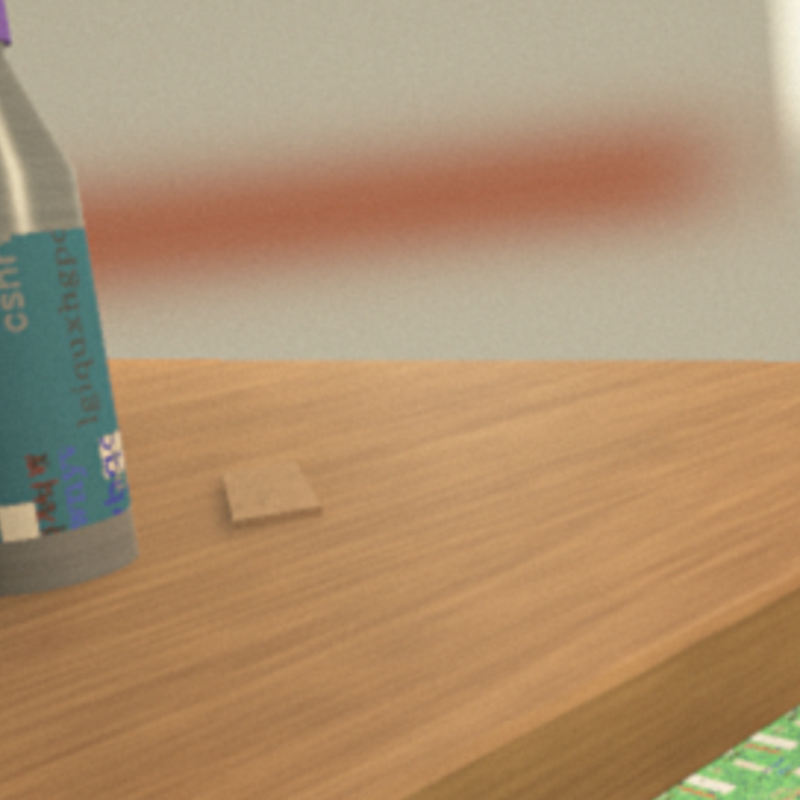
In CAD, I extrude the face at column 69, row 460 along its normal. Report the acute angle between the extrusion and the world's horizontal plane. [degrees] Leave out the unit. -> 0
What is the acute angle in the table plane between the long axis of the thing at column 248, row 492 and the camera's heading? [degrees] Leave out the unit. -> 9
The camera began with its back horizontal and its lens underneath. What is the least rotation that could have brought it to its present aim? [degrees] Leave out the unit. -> 82
